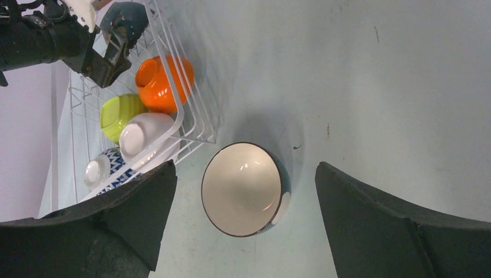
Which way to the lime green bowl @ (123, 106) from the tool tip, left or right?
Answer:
left
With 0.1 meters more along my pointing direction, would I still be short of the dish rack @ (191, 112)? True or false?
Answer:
True.
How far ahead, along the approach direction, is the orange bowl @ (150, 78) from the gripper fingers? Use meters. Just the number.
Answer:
0.262
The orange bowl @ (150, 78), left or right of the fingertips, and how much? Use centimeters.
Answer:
16.1 to the left
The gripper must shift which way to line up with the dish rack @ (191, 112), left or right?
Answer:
left
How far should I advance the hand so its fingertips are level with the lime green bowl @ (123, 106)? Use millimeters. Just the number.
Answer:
252
